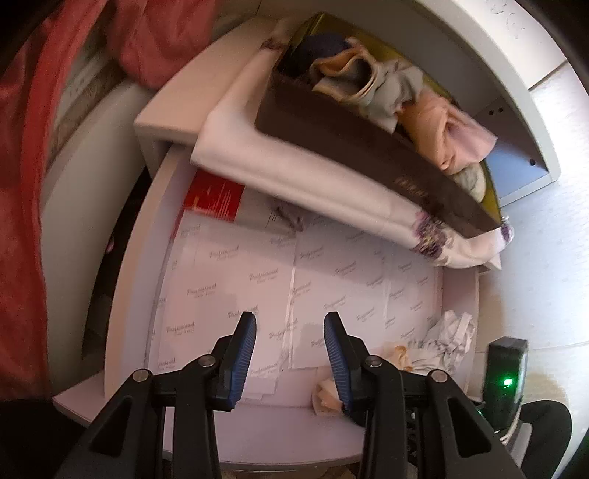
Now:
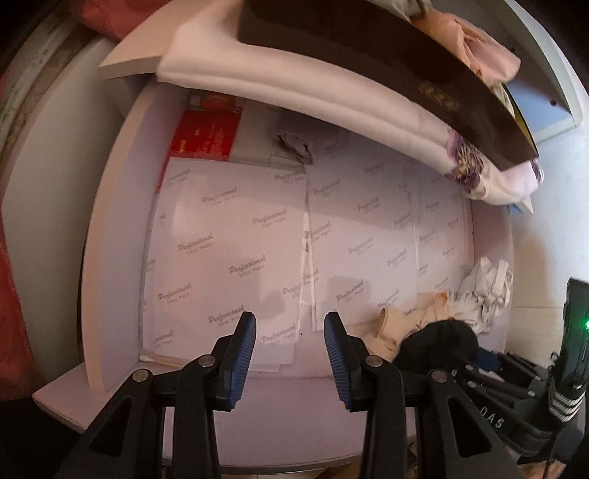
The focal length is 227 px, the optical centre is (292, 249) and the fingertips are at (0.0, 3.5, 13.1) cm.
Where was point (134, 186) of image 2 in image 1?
[156, 235]
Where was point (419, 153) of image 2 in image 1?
[388, 234]
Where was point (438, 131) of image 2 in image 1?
[407, 215]
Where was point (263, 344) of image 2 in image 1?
[250, 376]
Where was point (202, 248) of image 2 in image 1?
[207, 294]
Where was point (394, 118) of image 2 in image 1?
[369, 208]
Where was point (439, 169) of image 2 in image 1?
[406, 245]
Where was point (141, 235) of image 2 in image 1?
[155, 275]
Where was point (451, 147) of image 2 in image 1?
[417, 227]
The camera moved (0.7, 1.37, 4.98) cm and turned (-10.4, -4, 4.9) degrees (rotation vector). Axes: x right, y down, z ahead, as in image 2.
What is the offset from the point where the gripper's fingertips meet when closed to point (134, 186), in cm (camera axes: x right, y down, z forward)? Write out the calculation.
Match in image 1: (156, 235)
Lens distortion: too large to triangulate
Depth ≈ 13.0 cm
Right of the camera ≈ -11.4 cm
Down from the camera ≈ -4.6 cm
From the fingertips = (right, down, depth) - fingertips = (-11.4, -4.6, 13.0) - (0.0, 3.5, 13.1) = (-11.4, -8.1, -0.1) cm
Between the fingers? no
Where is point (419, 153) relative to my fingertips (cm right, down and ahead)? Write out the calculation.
Match in image 1: (388, 234)
Lens distortion: too large to triangulate
Depth ≈ 13.6 cm
Right of the camera ≈ 9.4 cm
Down from the camera ≈ -7.0 cm
From the fingertips = (right, down, depth) - fingertips = (9.4, -7.0, 13.6) - (0.0, 3.5, 13.1) = (9.4, -10.5, 0.5) cm
Between the fingers? no
